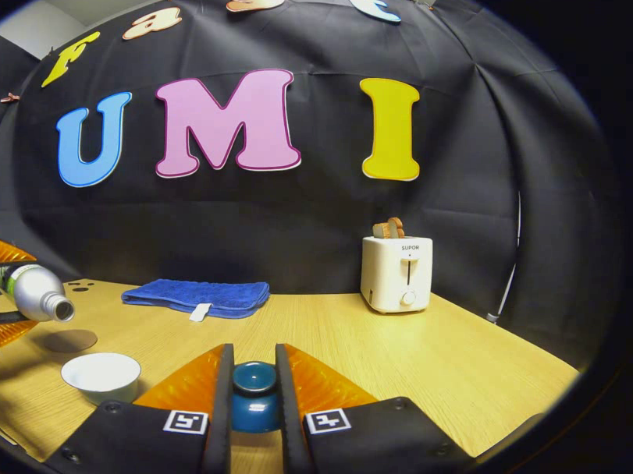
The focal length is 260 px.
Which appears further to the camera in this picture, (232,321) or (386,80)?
(386,80)

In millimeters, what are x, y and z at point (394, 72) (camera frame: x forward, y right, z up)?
(543, 259, 509)

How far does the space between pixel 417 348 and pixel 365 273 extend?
0.967 feet

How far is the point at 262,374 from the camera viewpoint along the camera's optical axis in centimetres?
10.4

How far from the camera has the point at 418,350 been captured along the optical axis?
12.47 inches

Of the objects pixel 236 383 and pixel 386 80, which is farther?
pixel 386 80

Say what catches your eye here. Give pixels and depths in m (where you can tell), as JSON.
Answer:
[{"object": "round brown coaster", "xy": [68, 340], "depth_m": 0.236}, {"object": "white teacup", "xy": [101, 375]}, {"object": "blue teacup lid", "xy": [254, 387], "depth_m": 0.093}, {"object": "wooden table", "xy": [439, 365], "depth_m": 0.266}, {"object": "folded blue towel", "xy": [198, 297], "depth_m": 0.565}, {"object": "white toaster", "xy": [396, 272], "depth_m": 0.448}]

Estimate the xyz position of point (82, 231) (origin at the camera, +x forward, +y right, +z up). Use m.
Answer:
(0.592, -0.801, 0.027)

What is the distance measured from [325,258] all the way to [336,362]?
1.252 feet

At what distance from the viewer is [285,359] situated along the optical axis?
0.118 metres

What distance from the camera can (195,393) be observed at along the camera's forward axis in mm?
76

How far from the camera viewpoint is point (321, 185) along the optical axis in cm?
62.3

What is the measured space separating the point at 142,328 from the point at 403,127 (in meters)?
0.790

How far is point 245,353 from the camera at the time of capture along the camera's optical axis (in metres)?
0.337

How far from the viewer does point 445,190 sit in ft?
1.977

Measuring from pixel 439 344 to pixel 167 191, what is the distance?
0.750 meters

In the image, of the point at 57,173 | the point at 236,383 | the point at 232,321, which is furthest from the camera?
the point at 57,173

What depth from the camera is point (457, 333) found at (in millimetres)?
350
